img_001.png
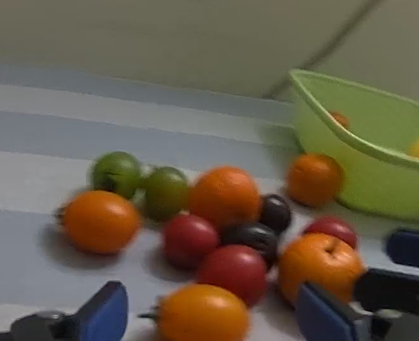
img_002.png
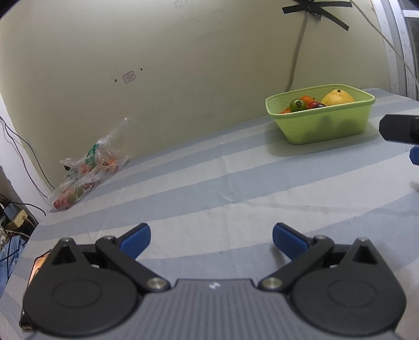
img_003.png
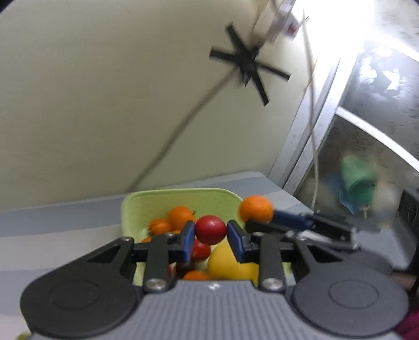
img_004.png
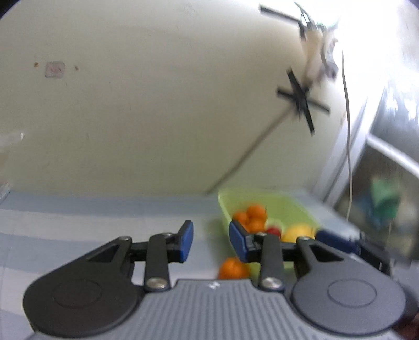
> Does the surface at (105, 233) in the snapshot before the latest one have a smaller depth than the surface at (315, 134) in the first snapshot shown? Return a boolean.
True
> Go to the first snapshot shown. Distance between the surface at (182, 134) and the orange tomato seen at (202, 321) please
21.0 cm.
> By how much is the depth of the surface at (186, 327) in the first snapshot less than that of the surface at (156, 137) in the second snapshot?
33.7 cm.
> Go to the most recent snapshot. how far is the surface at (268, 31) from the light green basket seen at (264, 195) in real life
33.0 cm.
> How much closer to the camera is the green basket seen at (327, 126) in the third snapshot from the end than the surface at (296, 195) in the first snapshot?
7.6 cm.
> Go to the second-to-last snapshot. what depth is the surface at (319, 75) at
44.5 cm.
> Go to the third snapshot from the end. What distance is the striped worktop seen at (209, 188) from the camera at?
25.5 cm.
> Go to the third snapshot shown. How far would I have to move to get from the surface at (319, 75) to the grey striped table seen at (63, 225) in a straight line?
65.9 cm.
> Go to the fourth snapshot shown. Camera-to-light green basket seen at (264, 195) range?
36.4 cm.
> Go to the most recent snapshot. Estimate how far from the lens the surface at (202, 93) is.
31.2 cm.
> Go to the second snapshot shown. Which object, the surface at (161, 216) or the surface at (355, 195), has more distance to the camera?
The surface at (161, 216).
